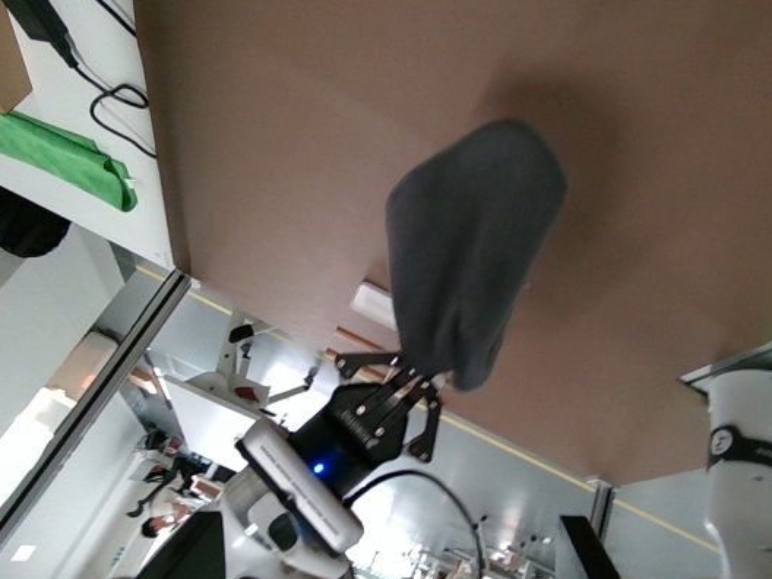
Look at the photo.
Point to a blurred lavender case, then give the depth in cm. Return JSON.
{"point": null, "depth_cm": null}
